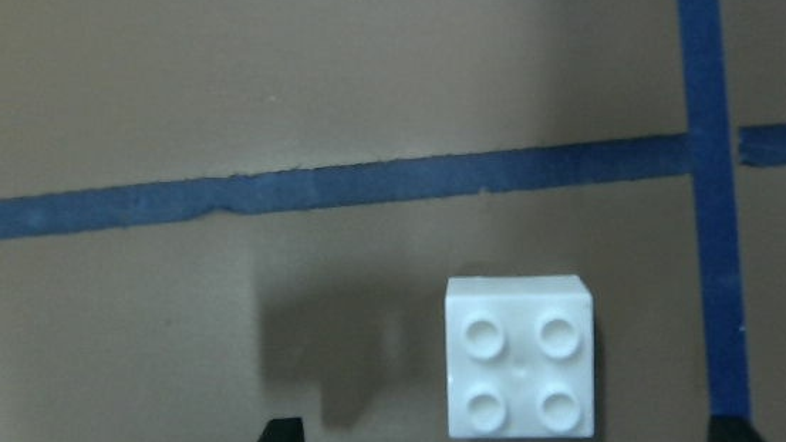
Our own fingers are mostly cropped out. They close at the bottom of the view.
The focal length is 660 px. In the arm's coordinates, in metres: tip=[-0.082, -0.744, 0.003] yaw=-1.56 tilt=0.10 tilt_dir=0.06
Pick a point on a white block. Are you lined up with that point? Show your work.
White block: at (519, 333)
Where the gripper would land: (509, 423)
Error right in the picture ≈ 0.002 m
Error up in the picture ≈ 0.024 m
Picture right, in the arm's axes = (cos(yaw), sin(yaw)) = (cos(-1.56), sin(-1.56)) = (0.011, -1.000)
Picture up, in the arm's axes = (-sin(yaw), cos(yaw)) = (1.000, 0.011)
Move = error right × picture right + error up × picture up = 0.002 × (0.011, -1.000) + 0.024 × (1.000, 0.011) = (0.024, -0.002) m
Goal = tip + move = (-0.082, -0.744) + (0.024, -0.002) = (-0.058, -0.746) m
Distance to move = √(0.024² + (-0.002)²) = 0.024 m
Lined up (within 0.02 m)? 0.024 ≥ 0.02, so no
